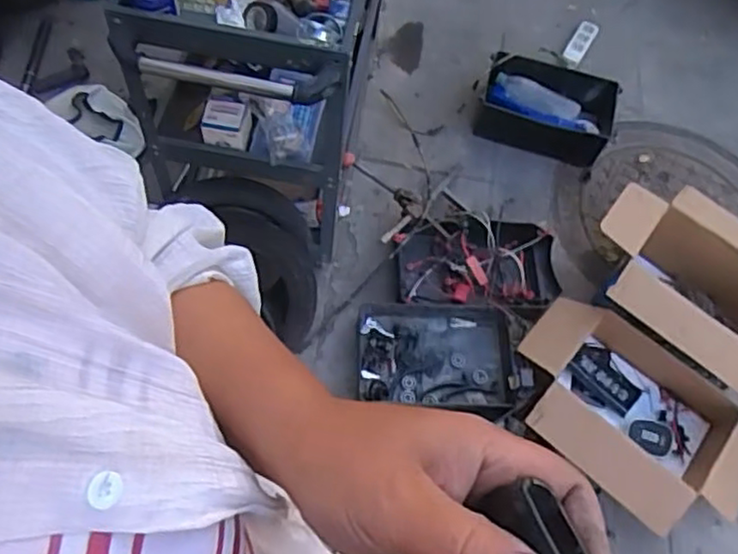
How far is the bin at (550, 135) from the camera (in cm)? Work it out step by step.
Edges: (484, 90), (613, 129)
Actual size ≈ 35.1 cm
Size in pixels = sqrt((613 - 484)^2 + (129 - 90)^2) = 135 px
Focal length ≈ 680 px
Depth = focal length * actual size / size in pixels = 680 * 35.1 / 135 = 176.8 cm
